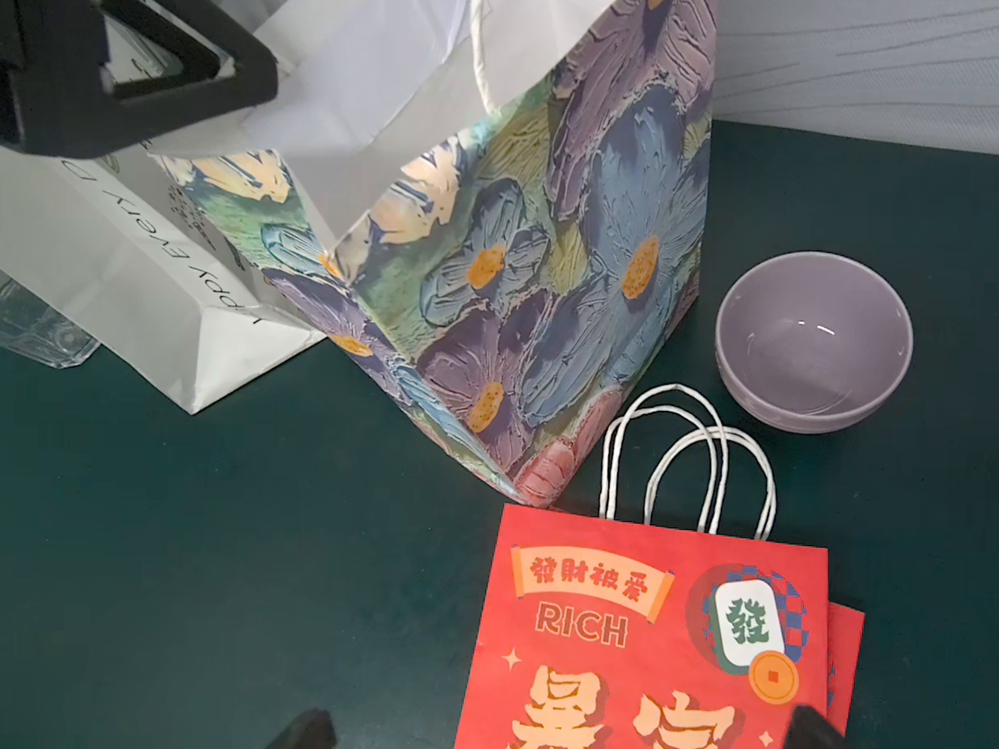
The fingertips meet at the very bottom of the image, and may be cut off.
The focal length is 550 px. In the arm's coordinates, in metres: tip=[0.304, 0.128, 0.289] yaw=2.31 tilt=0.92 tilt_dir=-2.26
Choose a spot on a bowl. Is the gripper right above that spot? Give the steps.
Bowl: pixel (814, 330)
Where the gripper would land: (631, 721)
Error right in the picture ≈ 0.144 m
Error up in the picture ≈ 0.237 m
Picture right, in the arm's axes = (cos(yaw), sin(yaw)) = (cos(2.31), sin(2.31)) = (-0.674, 0.739)
Picture up, in the arm's axes = (-sin(yaw), cos(yaw)) = (-0.739, -0.674)
Move = error right × picture right + error up × picture up = 0.144 × (-0.674, 0.739) + 0.237 × (-0.739, -0.674) = (-0.272, -0.053) m
Target = tip + move = (0.304, 0.128) + (-0.272, -0.053) = (0.032, 0.075) m
Length of the move = √((-0.272)² + (-0.053)²) = 0.277 m
Lined up (within 0.02 m)? 0.277 ≥ 0.02, so no
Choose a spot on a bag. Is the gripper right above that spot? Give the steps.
Bag: pixel (506, 283)
Where the gripper would land: (631, 721)
Error right in the picture ≈ -0.033 m
Error up in the picture ≈ 0.156 m
Picture right, in the arm's axes = (cos(yaw), sin(yaw)) = (cos(2.31), sin(2.31)) = (-0.674, 0.739)
Picture up, in the arm's axes = (-sin(yaw), cos(yaw)) = (-0.739, -0.674)
Move = error right × picture right + error up × picture up = -0.033 × (-0.674, 0.739) + 0.156 × (-0.739, -0.674) = (-0.093, -0.130) m
Target = tip + move = (0.304, 0.128) + (-0.093, -0.130) = (0.211, -0.002) m
Length of the move = √((-0.093)² + (-0.130)²) = 0.160 m
Lined up (within 0.02 m)? 0.160 ≥ 0.02, so no
